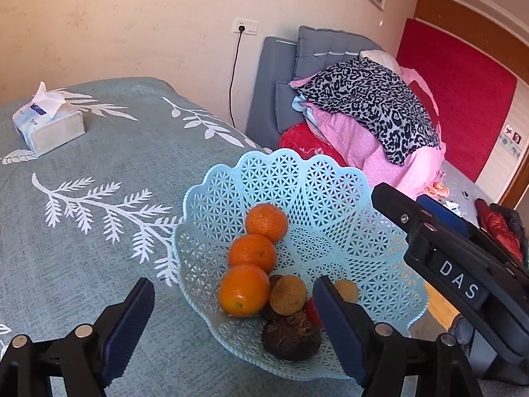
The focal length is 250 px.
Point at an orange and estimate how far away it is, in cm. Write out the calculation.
Position in the image: (243, 290)
Edges: (218, 290), (270, 290)
Apparent size = 270 − 218 = 52 px
Physical size ≈ 3.4 cm
Depth = focal length × physical size / apparent size = 250 × 3.4 / 52 = 16.3 cm
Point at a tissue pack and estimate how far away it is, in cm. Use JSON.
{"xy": [47, 123], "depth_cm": 25.7}
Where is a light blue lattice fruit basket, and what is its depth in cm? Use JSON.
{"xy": [337, 236], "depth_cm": 24.6}
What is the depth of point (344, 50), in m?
1.37
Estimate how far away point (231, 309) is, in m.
0.15
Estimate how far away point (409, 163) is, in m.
0.93
